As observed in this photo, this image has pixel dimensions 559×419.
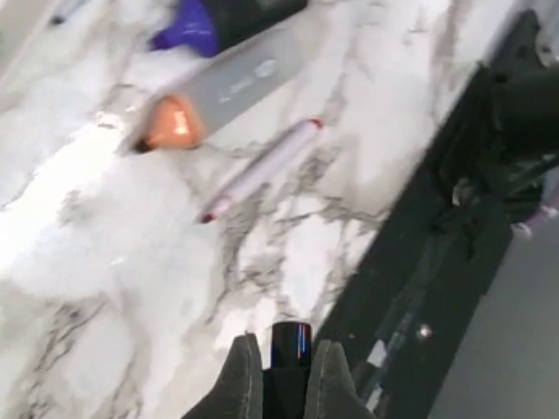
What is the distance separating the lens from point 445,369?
41.8 cm

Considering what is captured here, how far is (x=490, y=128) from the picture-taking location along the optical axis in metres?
0.45

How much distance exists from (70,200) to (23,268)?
0.03 metres

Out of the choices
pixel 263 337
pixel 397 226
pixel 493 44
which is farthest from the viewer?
pixel 493 44

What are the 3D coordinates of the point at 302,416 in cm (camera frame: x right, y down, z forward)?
(0.3, 3.2, 9.5)

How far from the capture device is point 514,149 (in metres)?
0.45

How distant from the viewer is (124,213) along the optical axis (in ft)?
0.85

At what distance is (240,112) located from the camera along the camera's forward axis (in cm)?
28.7

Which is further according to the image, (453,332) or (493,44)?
(493,44)

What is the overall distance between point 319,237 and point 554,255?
30.9cm

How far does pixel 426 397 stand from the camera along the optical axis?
402 millimetres

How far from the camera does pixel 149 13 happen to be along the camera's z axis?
27.0 centimetres

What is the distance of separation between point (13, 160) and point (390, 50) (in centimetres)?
23.7

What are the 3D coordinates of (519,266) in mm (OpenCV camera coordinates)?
(195, 46, 499)

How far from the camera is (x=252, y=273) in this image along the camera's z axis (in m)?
0.30

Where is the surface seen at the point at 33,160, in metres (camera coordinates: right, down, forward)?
(-0.088, -0.017, 0.234)

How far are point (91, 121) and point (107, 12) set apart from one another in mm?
44

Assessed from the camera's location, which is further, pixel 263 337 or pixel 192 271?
pixel 263 337

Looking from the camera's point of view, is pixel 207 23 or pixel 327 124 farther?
pixel 327 124

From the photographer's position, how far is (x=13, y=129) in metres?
0.23

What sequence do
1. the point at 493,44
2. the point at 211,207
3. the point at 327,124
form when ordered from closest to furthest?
the point at 211,207 → the point at 327,124 → the point at 493,44

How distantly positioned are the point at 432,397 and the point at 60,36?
310 mm

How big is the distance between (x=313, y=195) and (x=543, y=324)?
1.010 feet
